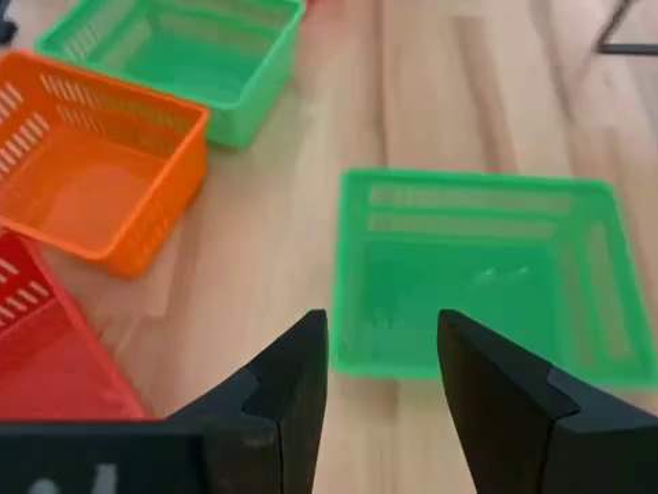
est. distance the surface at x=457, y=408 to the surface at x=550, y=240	0.21 m
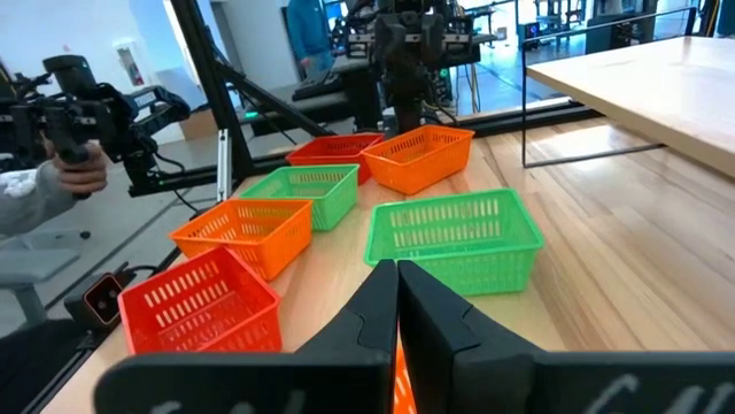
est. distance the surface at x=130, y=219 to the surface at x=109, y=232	0.21 m
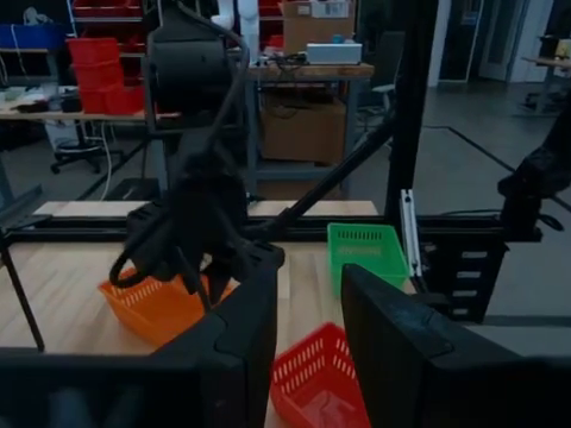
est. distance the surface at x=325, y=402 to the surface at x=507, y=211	0.58 m
